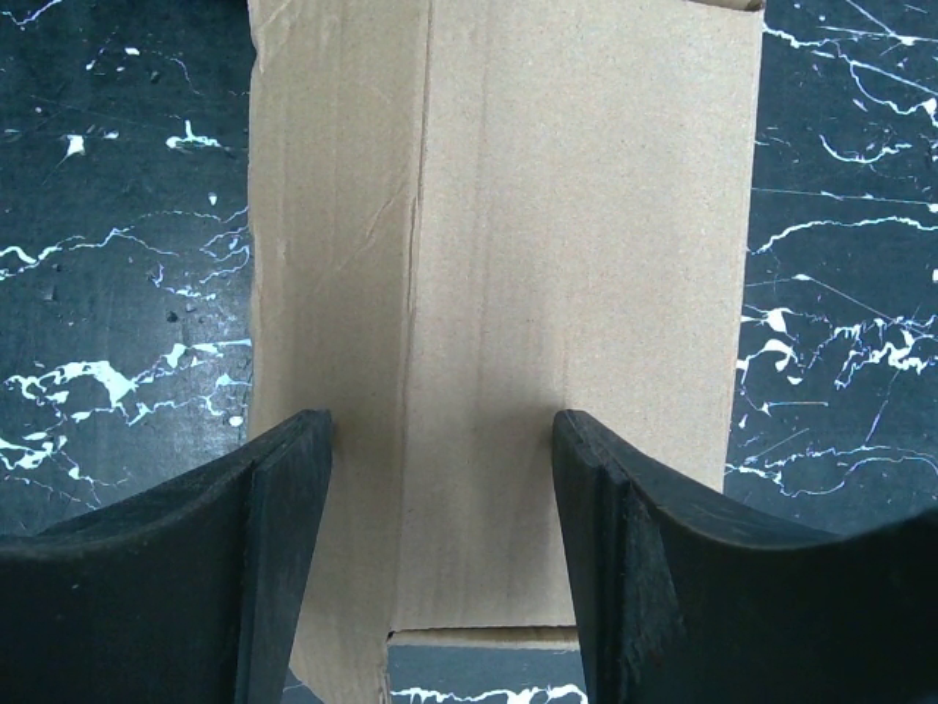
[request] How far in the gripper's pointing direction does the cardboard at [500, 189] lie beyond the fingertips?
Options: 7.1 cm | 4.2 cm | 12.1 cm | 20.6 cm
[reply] 4.2 cm
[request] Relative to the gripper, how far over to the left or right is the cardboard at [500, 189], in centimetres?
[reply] right: 1.6 cm
